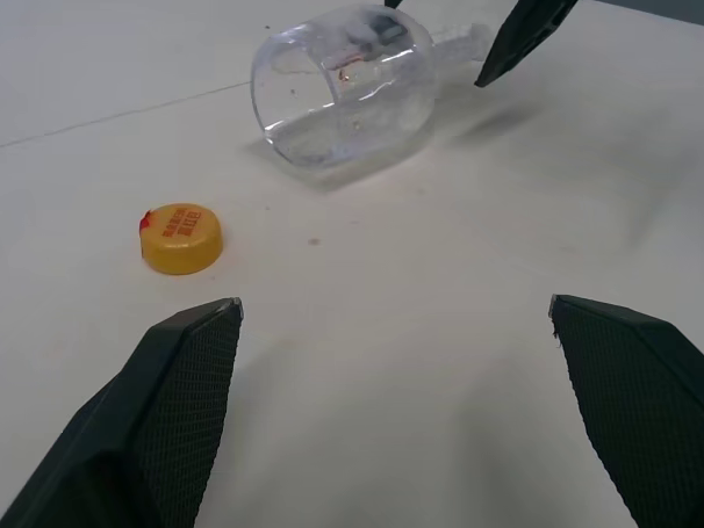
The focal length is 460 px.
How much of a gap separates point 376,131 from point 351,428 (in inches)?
5.85

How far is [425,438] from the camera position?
12.5cm

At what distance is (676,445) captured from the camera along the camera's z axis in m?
0.064

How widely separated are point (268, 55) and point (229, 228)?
0.089 m

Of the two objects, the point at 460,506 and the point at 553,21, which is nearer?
the point at 460,506

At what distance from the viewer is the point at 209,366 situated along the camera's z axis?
0.273ft

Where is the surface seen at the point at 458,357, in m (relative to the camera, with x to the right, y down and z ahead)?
(0.033, 0.029, 0.141)

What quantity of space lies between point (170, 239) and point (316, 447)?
8.8 cm

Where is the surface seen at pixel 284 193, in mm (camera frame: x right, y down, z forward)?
(-31, -32, 209)

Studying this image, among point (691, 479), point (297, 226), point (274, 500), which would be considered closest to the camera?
point (691, 479)

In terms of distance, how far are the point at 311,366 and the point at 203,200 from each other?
100 mm

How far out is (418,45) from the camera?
22.4 cm

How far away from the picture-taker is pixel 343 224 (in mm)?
196

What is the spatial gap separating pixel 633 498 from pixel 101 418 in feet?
0.266

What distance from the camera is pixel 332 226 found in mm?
194

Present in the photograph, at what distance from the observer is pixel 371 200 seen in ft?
0.691

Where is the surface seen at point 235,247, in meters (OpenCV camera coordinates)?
(-0.046, -0.006, 0.182)

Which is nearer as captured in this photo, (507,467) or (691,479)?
(691,479)

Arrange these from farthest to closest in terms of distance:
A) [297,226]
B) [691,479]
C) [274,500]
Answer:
[297,226]
[274,500]
[691,479]

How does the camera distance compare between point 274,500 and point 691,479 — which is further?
point 274,500

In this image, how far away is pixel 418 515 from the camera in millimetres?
111

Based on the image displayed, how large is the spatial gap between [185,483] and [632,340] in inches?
2.95

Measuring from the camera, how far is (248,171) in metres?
0.219
